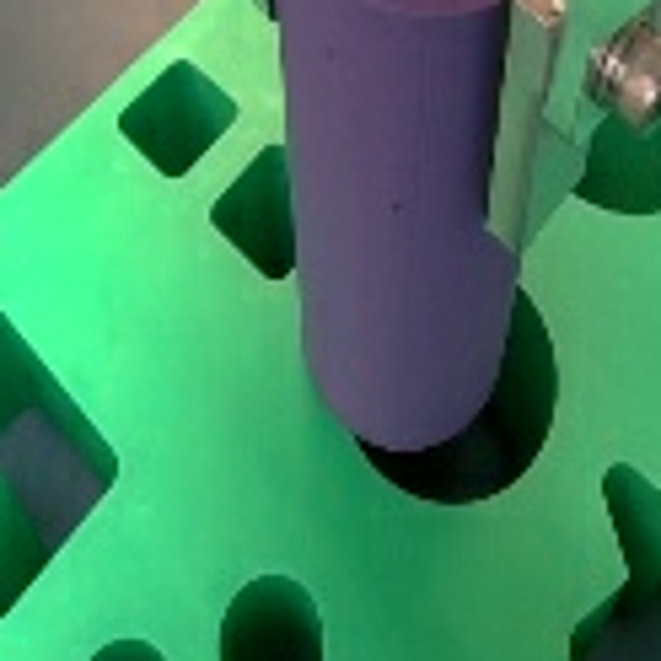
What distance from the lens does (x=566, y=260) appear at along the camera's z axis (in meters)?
0.212

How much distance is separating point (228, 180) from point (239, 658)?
92mm

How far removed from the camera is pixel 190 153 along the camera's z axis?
26.5 centimetres

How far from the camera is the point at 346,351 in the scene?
0.167 meters

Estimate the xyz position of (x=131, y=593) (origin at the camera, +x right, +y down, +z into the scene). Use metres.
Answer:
(-0.042, 0.042, 0.182)

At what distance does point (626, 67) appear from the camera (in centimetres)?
11.0

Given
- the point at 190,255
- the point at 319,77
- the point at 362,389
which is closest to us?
the point at 319,77

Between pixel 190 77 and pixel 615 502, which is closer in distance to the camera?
pixel 615 502

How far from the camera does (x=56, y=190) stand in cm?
22.7

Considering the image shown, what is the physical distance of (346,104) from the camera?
0.126 m

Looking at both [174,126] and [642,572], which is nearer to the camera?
[642,572]

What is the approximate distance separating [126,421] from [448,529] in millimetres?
77

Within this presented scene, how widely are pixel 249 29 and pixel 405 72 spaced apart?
5.65 inches

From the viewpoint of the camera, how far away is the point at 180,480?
19.2 centimetres

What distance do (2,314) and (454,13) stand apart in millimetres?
148

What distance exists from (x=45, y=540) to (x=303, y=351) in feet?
0.297

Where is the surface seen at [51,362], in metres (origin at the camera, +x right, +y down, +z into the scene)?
(-0.068, 0.006, 0.206)

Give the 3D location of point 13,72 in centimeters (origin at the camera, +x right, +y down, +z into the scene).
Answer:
(-11.9, -7.3, 31.3)

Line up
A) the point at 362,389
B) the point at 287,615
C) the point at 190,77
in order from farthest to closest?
the point at 190,77, the point at 287,615, the point at 362,389

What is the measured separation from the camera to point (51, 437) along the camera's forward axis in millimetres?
250

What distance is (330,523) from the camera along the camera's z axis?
18.7 cm

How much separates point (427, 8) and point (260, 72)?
13.8 cm

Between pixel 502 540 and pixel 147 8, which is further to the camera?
pixel 147 8
